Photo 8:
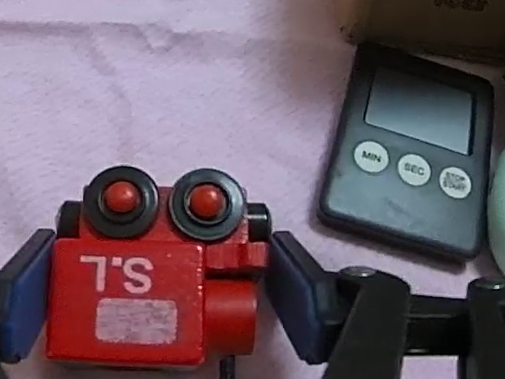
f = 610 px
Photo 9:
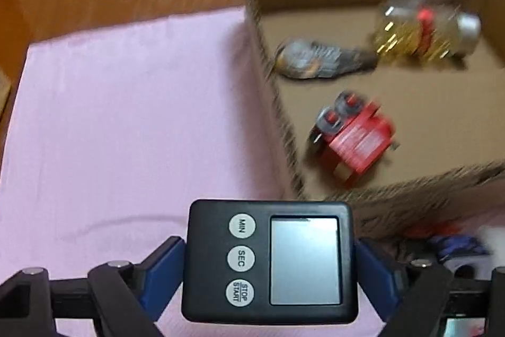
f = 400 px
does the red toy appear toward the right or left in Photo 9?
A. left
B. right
B
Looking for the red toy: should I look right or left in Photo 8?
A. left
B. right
A
